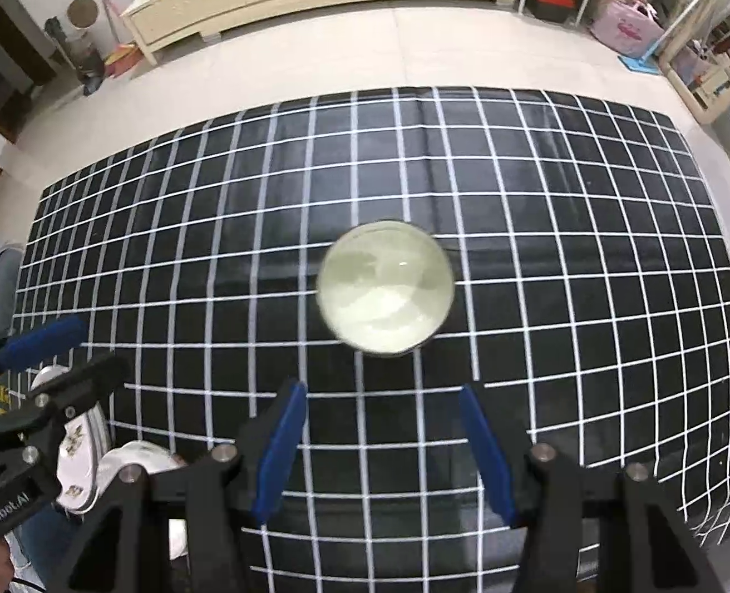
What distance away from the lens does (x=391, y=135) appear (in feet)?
1.204

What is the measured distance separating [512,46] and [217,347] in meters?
1.392

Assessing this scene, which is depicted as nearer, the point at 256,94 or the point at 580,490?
the point at 580,490

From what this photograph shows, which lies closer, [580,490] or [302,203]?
[580,490]

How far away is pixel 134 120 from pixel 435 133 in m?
1.423

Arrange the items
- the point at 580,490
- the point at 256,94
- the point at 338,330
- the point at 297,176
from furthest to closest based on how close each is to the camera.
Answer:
the point at 256,94
the point at 297,176
the point at 338,330
the point at 580,490

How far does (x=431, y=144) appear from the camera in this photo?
14.12 inches

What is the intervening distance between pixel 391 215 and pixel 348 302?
0.122 m

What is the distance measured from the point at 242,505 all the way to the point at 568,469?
0.263ft

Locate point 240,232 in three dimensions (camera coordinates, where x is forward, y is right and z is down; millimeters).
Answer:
(358, -139, -71)

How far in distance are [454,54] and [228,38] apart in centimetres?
100.6

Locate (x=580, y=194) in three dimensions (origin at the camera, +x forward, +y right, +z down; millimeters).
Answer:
(326, 248, -120)

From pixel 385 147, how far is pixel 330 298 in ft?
0.665

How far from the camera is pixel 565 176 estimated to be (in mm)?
333

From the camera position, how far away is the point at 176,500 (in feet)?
0.212

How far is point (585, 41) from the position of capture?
0.952 m

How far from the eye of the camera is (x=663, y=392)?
0.260 meters

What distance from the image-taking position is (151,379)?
12.92 inches

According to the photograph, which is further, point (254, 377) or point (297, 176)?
point (297, 176)

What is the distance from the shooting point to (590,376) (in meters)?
0.279

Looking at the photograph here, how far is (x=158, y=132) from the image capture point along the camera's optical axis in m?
1.026

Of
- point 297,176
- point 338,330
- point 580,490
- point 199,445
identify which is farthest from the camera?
point 297,176

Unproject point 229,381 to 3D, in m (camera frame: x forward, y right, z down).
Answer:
(0.318, -0.137, 0.086)
